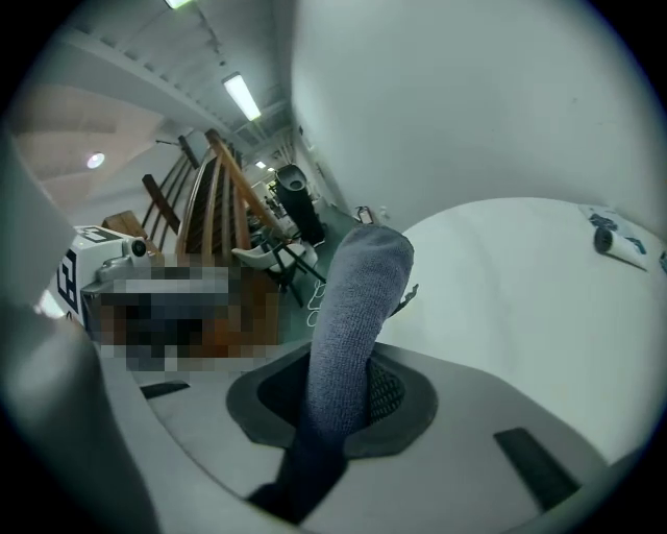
Prompt: Report the depth value at the grey-blue fabric cloth at <354, 304>. In inches, please.
Response: about 3.2 in

Prompt: how far away is the spot at <369, 252> from the camera in this shot
In inches, please.
Response: about 3.9 in

Prompt: Taking 200 in as the threshold, is the spot at <290, 146> beyond it from the camera? Yes or no?
Response: no

Prompt: Distance of the spot at <352, 160> relative to the grey-blue fabric cloth at <354, 304>, in inches?
Response: about 61.2 in

Prompt: How much larger is the depth of the spot at <213, 138> than that of the spot at <352, 160>, in inches?
Response: about 8.6 in

Prompt: Quick one: depth of the spot at <191, 234>, in inches?
Response: about 38.3 in

